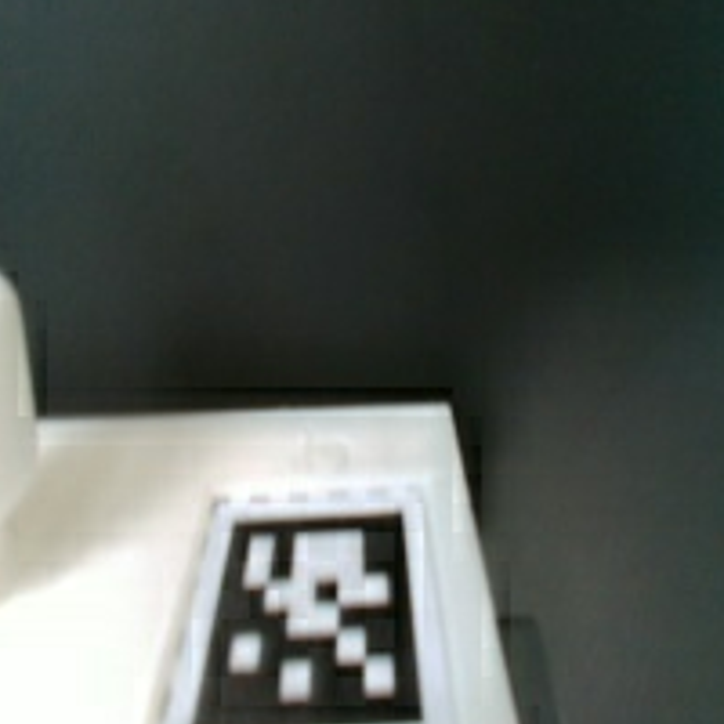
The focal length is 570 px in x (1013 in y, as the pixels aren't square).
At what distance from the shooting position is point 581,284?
0.086m

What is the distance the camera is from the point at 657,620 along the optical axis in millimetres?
98

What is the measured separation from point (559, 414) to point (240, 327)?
0.166 feet

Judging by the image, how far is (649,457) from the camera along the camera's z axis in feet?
0.302

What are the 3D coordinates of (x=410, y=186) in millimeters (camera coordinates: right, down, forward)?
(7, -14, 83)

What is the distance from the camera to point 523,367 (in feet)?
0.291

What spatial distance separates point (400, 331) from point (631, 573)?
47mm

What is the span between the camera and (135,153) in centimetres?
8.2

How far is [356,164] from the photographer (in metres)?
0.082

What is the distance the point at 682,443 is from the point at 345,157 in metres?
0.060

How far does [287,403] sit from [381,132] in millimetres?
28

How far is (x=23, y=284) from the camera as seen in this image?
3.36 inches

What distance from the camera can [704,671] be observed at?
100 millimetres

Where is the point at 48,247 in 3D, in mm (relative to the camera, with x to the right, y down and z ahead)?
(-46, -9, 84)

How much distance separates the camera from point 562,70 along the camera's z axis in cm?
8.0

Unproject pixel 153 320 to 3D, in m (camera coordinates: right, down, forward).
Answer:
(-0.031, -0.004, 0.087)

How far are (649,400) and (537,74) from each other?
0.115 ft
